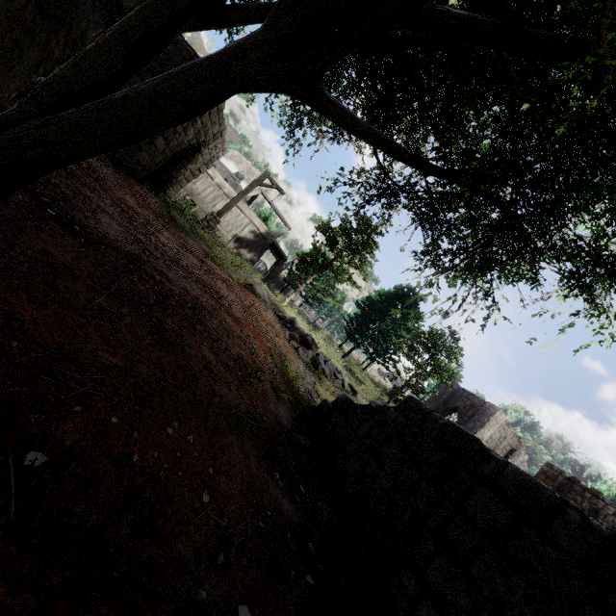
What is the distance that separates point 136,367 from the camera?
353 cm

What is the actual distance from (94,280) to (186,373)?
1830mm

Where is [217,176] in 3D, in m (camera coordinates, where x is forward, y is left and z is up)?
(26.94, 7.95, 11.49)

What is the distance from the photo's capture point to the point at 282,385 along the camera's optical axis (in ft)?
23.4

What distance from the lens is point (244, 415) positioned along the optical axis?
492 cm

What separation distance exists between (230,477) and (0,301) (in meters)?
2.89

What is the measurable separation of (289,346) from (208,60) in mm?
9682

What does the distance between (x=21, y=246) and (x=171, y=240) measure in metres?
6.16

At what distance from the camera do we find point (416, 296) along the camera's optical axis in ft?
101

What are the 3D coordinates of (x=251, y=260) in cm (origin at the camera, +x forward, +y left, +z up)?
(2795, 511, 432)

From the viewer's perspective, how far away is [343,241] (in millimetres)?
22578

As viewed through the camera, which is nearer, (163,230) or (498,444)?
(163,230)

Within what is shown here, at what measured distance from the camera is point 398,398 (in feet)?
111

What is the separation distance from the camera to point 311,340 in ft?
43.8

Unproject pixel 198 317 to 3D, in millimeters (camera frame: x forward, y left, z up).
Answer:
(6094, 2161, -181)

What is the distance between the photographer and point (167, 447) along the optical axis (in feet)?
10.2

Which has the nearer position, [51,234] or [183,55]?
[51,234]

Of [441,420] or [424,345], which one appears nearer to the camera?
[441,420]

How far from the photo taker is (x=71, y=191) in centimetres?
639

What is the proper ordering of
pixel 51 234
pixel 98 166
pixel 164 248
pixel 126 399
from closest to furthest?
pixel 126 399, pixel 51 234, pixel 164 248, pixel 98 166

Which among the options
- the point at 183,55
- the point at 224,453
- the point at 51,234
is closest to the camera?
the point at 224,453

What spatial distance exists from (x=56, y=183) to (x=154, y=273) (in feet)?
8.19

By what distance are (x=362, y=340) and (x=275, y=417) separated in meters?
25.2
